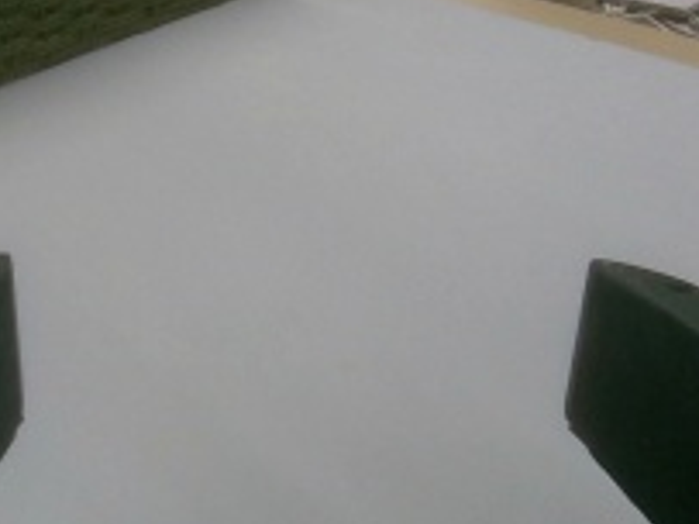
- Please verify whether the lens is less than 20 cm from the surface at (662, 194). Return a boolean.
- False
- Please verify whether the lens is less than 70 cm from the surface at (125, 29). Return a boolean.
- True
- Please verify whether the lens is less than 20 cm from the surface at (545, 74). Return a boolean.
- False
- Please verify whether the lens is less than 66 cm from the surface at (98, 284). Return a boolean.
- True
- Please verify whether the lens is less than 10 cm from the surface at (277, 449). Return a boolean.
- False
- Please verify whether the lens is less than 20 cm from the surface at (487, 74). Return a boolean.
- False
